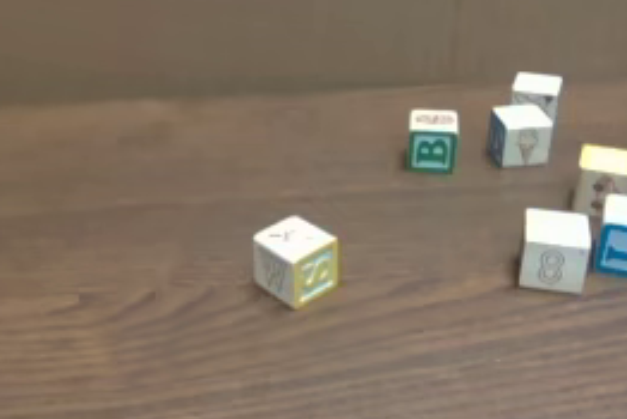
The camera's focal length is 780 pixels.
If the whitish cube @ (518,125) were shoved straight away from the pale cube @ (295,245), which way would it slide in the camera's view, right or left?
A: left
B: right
B
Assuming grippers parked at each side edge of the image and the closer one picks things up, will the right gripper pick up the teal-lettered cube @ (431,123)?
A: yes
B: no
A
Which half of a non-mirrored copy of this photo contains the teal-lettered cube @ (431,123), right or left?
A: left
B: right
B
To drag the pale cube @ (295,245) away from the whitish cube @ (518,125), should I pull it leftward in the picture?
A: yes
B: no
A
